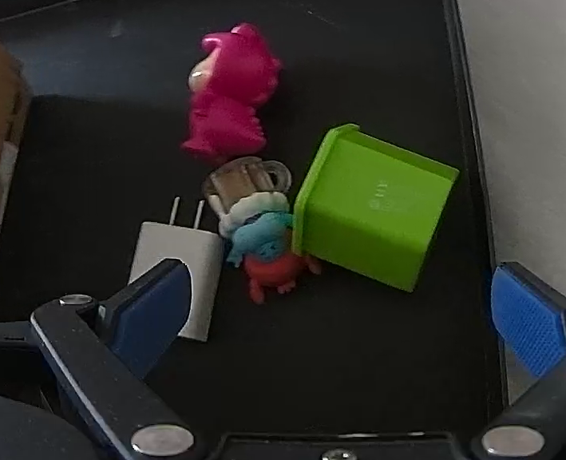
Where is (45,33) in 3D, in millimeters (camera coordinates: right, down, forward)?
(-151, -117, 337)

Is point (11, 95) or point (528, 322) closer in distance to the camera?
point (528, 322)

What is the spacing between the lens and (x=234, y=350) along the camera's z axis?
24.3 cm

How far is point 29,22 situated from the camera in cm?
34.5

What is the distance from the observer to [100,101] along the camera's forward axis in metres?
0.31

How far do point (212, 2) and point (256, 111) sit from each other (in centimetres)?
7.8

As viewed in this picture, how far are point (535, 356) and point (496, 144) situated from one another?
15.3 cm

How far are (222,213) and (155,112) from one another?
0.257 feet

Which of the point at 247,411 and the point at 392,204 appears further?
the point at 247,411

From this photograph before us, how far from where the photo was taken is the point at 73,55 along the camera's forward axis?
0.32 m

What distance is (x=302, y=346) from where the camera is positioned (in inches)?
9.26

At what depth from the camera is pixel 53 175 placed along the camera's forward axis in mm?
300

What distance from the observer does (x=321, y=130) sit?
26.3cm

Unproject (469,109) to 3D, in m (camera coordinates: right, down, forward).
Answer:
(0.071, -0.045, 0.216)

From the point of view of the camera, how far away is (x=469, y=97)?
0.22 meters

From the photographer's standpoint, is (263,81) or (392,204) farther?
(263,81)

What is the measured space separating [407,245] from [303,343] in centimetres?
6.5

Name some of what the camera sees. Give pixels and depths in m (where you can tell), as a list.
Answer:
- little brown mug-shaped trinket (240,180): 0.247 m
- white charger (180,249)
- green cube (372,212): 0.201 m
- black tray (452,48)
